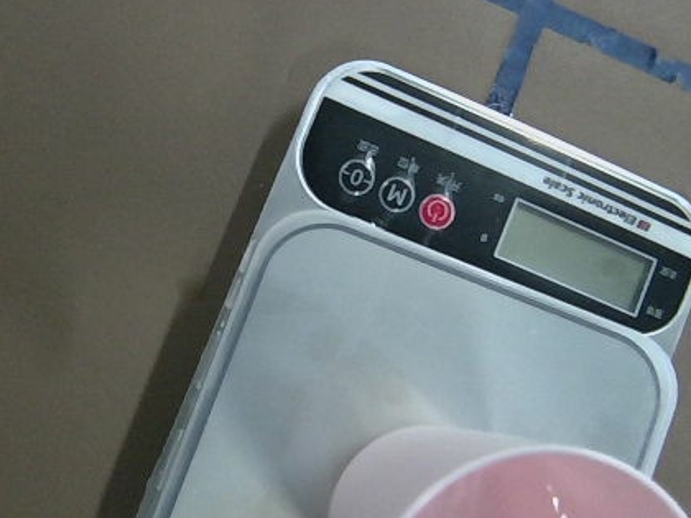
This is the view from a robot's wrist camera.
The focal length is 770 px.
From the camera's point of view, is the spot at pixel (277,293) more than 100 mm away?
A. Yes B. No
A. Yes
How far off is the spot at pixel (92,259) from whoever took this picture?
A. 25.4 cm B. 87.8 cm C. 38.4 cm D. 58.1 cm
A. 25.4 cm
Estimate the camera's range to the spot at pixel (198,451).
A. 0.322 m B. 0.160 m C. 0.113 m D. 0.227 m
D. 0.227 m
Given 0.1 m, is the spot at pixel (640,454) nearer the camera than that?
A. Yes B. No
B. No
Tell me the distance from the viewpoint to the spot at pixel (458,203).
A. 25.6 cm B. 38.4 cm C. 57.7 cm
A. 25.6 cm
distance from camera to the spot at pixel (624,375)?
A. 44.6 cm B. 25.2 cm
B. 25.2 cm
